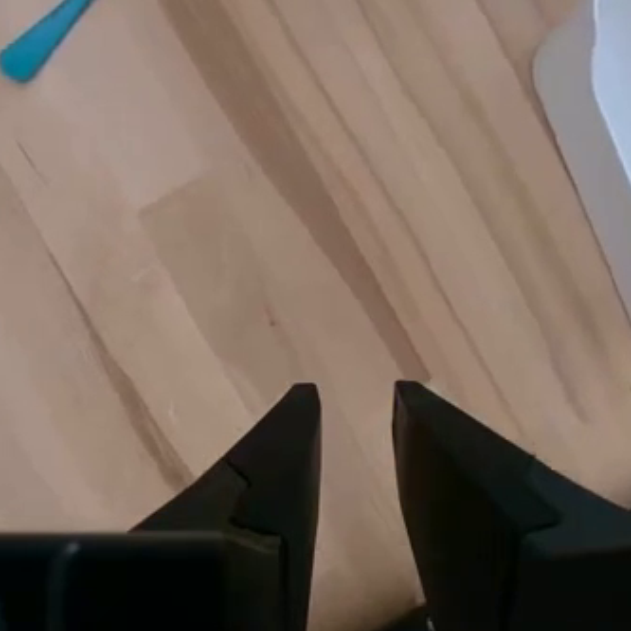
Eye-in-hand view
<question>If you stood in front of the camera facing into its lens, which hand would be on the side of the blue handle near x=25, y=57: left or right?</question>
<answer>Right.</answer>
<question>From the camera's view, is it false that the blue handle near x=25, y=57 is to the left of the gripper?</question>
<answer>No.</answer>
